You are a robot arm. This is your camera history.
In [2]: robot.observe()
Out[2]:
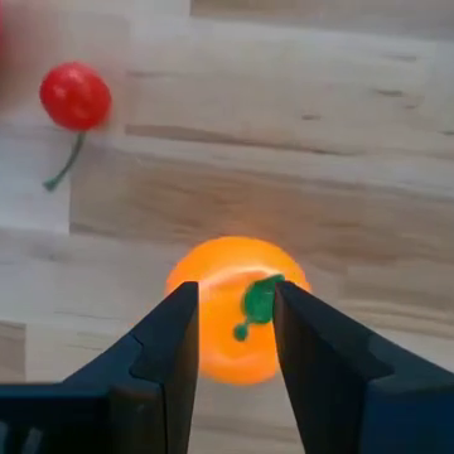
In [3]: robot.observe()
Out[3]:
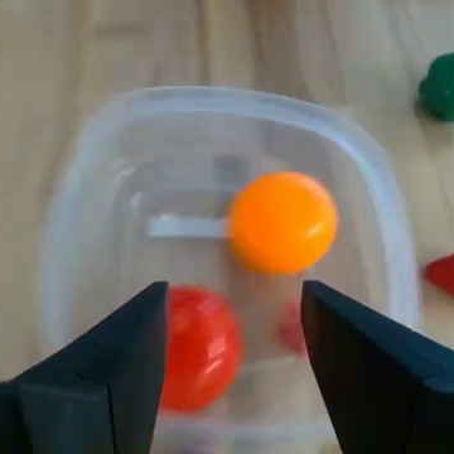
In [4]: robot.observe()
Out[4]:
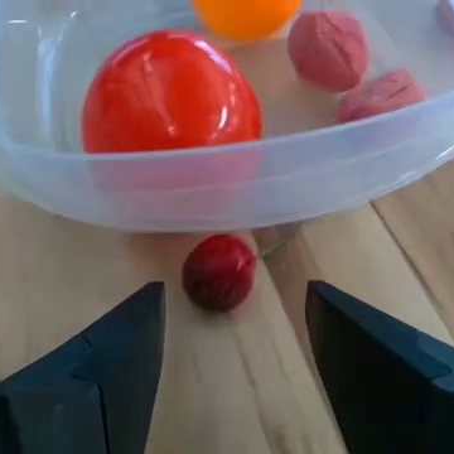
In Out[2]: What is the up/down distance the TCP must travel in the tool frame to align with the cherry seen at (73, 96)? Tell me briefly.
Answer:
Should be 4.9 cm up.
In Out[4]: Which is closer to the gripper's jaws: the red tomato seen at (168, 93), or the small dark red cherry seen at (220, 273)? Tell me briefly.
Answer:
It's the small dark red cherry that's closer.
